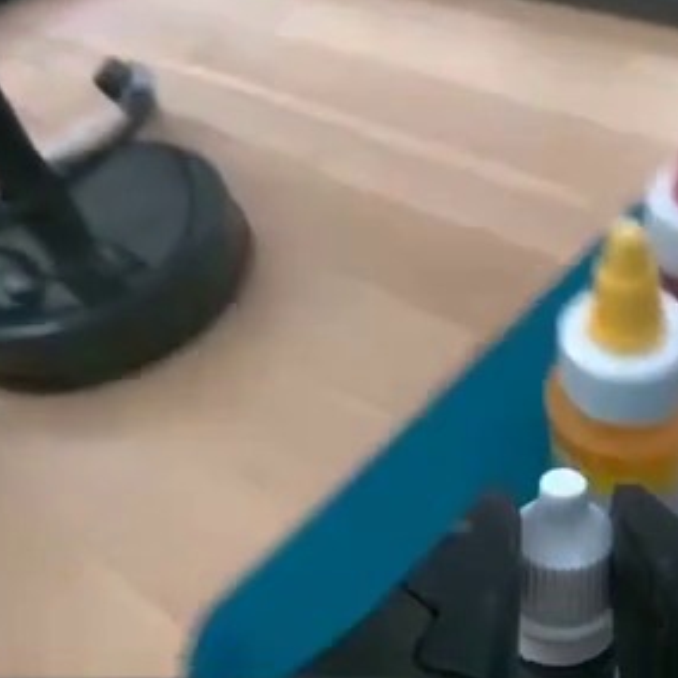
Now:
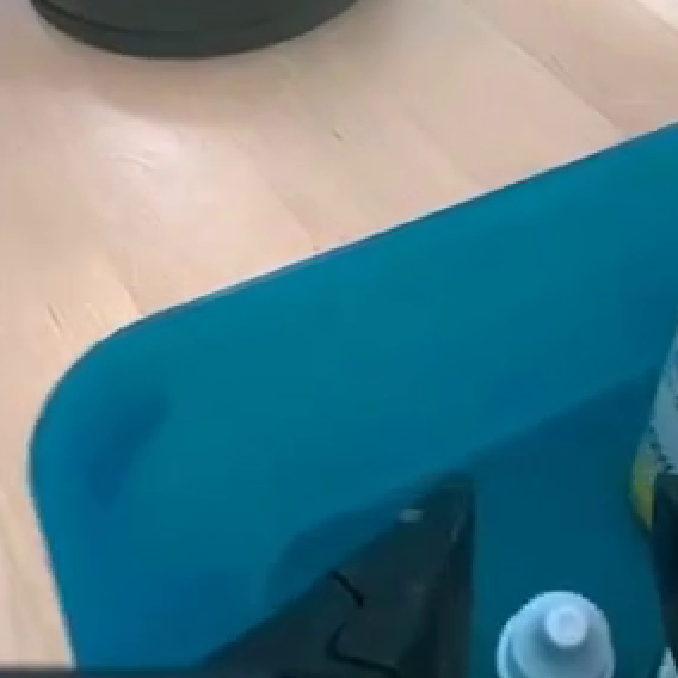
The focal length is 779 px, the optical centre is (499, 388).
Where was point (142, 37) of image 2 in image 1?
[82, 377]
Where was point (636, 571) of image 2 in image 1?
hidden
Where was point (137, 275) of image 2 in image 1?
[141, 564]
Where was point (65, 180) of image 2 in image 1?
[55, 509]
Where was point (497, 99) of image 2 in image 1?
[372, 332]
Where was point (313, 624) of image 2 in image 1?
on the gripper
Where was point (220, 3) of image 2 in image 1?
[139, 333]
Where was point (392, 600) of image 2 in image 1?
on the gripper
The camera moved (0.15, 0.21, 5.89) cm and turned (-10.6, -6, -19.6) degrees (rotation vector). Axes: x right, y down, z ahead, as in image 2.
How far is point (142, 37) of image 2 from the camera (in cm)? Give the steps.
In image 1: (82, 377)
Lens distortion: small
Corrected for the turn = (82, 377) rotated by (10.6, 6, 19.6) degrees = (219, 112)
Disparity in x = 219 - 142 = 77 px
Pixels from centre = 219 - 499 = -280 px
Depth = (focal length × move right - pixels from centre × move ahead) / disparity = (779 × 0.15 - (-280) × 5.89) / 77 = (116.85 - (-1649.2)) / 77 = 1766.05 / 77 = 22.9 cm
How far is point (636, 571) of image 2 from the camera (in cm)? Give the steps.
In image 1: hidden, so can't triangulate
Depth ≈ 15.9 cm
